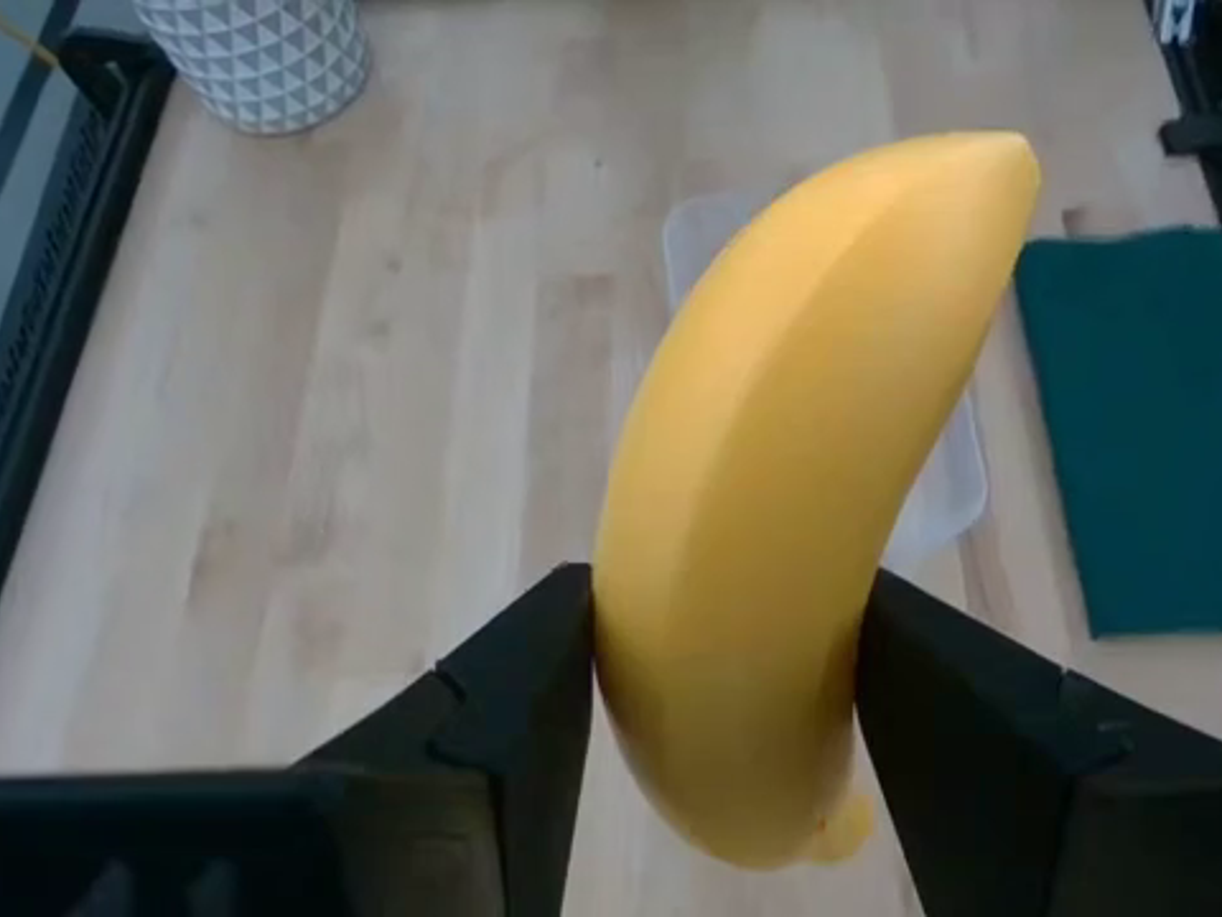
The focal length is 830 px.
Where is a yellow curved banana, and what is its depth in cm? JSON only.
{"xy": [805, 380], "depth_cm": 8.6}
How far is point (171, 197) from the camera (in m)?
0.575
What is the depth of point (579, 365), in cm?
49.6
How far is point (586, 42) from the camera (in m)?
0.603
